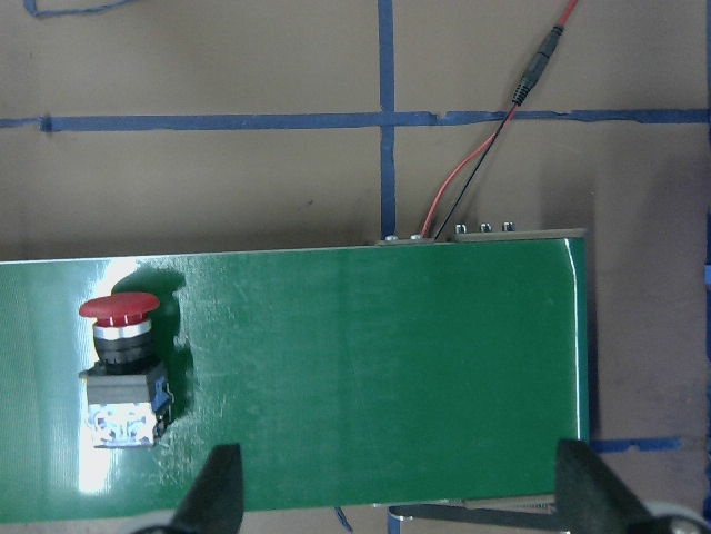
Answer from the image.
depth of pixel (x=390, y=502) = 0.303 meters
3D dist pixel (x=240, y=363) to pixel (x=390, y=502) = 0.120 meters
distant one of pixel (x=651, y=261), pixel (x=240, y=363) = pixel (x=651, y=261)
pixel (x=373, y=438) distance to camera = 0.303 meters
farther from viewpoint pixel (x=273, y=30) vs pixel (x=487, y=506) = pixel (x=273, y=30)
